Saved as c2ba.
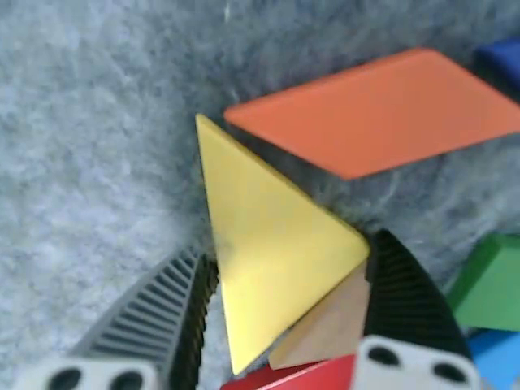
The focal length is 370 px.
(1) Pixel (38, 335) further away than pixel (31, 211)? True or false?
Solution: True
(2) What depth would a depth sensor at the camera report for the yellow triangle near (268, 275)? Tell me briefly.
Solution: The distance from the camera to the yellow triangle near (268, 275) is 11 cm.
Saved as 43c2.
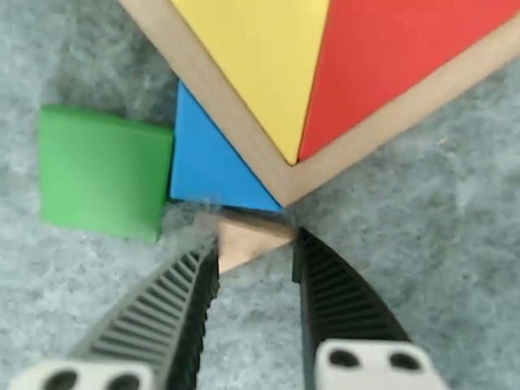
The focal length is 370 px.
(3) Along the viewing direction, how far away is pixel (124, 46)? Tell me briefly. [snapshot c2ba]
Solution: The distance between the lens and pixel (124, 46) is 8 cm.
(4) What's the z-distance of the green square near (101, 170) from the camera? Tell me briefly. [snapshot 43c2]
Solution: Along the camera's viewing axis, the green square near (101, 170) is 10 cm out.
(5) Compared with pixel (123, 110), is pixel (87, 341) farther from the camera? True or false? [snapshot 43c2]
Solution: False
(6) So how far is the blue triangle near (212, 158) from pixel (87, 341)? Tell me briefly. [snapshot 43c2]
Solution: A string stretched from the blue triangle near (212, 158) to pixel (87, 341) would measure 5 cm.
